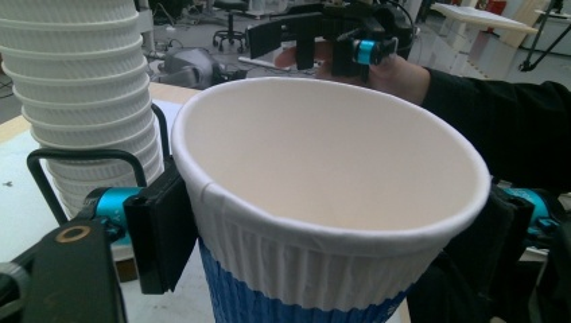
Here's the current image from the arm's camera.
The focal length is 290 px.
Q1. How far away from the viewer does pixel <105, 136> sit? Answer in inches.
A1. The camera is 7.5 in from pixel <105, 136>.

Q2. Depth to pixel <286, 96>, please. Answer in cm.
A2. Close to 9.3 cm.

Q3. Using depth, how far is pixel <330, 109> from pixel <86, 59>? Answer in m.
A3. It's about 0.152 m.

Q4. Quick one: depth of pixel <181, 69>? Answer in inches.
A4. 74.7 in or so.

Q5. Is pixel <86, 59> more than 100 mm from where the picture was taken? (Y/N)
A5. Y

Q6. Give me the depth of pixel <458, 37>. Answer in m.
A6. 2.518 m, roughly.

